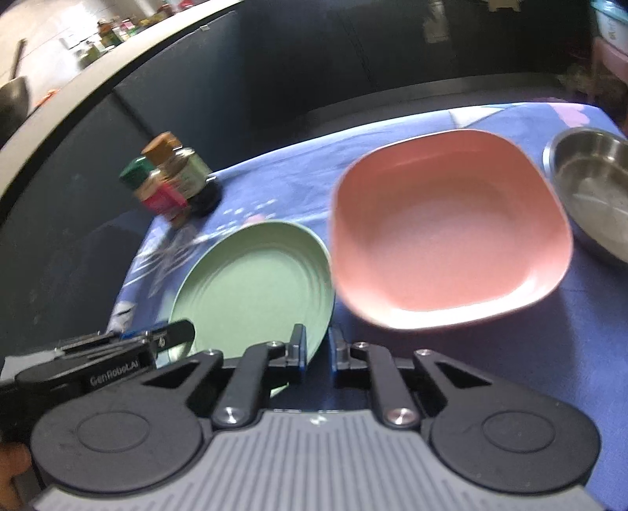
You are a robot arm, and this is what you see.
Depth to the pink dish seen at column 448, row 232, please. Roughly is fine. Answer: 18 centimeters from the camera.
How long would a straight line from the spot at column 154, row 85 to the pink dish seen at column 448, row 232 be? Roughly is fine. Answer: The distance is about 67 centimeters.
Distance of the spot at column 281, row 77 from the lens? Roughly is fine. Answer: 107 centimeters from the camera.
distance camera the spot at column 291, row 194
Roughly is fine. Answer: That's 27 centimeters.
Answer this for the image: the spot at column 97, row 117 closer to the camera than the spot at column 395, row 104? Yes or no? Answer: Yes
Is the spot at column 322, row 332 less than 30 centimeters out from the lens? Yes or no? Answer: Yes
